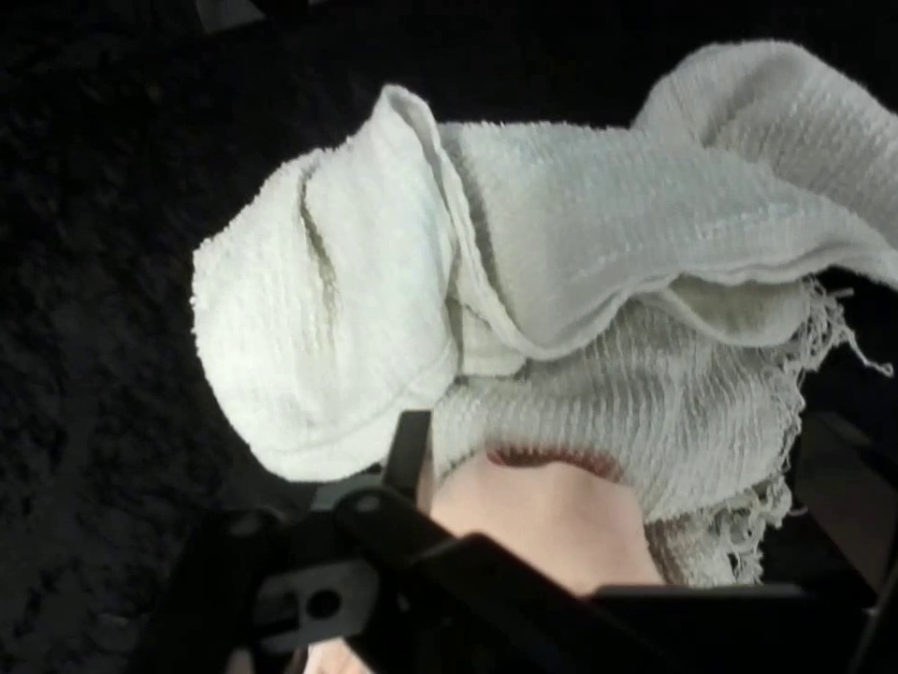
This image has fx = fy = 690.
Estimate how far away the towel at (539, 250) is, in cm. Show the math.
Actual span: about 19.3 cm
Opposite edges: (378, 99), (782, 478)
Span in pixels = sqrt((782 - 378)^2 + (478 - 99)^2) = 554 px
Depth = focal length * actual span / span in pixels = 690 * 19.3 / 554 = 24.0 cm
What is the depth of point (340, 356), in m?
0.234
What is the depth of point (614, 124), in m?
0.269
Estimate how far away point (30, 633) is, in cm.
32.0
